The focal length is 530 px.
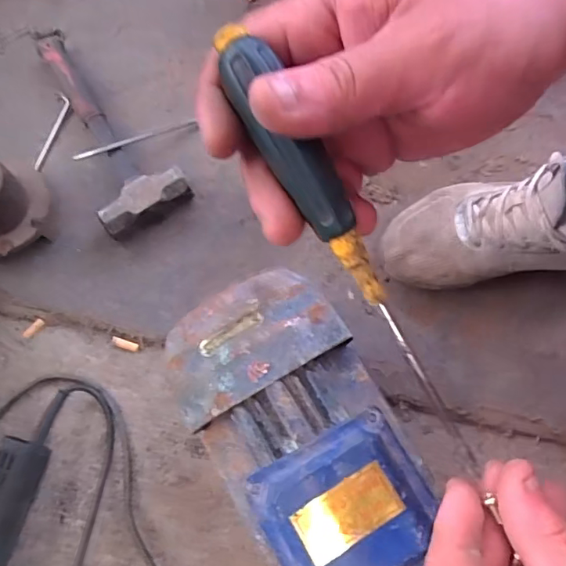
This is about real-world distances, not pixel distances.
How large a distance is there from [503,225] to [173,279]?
37.6 cm

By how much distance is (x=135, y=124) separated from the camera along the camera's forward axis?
2.368 ft

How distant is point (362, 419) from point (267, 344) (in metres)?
0.100

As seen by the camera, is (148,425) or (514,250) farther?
(148,425)

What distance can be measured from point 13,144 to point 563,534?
0.768 meters

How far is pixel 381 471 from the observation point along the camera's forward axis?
0.349 meters

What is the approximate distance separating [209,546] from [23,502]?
0.205 metres

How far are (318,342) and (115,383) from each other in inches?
11.92

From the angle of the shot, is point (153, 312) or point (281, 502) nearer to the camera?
point (281, 502)

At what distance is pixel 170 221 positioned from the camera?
0.646 m

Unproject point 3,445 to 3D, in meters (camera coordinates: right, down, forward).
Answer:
(-0.296, 0.173, 0.562)

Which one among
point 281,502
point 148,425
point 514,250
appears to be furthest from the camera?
point 148,425

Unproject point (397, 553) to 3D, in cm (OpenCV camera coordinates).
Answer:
(7.3, 17.3, 33.8)

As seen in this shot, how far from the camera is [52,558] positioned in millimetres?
571

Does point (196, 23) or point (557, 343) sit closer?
point (557, 343)

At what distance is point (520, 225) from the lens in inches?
20.34

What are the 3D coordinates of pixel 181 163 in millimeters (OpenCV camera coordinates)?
(-135, -159, 702)

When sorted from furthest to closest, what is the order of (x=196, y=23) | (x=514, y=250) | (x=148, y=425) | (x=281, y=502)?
(x=196, y=23), (x=148, y=425), (x=514, y=250), (x=281, y=502)

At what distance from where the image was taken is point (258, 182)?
0.200 metres

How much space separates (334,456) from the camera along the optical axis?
35.5 centimetres

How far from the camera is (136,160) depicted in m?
0.692

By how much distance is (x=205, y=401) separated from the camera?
1.419 ft

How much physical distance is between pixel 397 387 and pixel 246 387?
0.739 feet
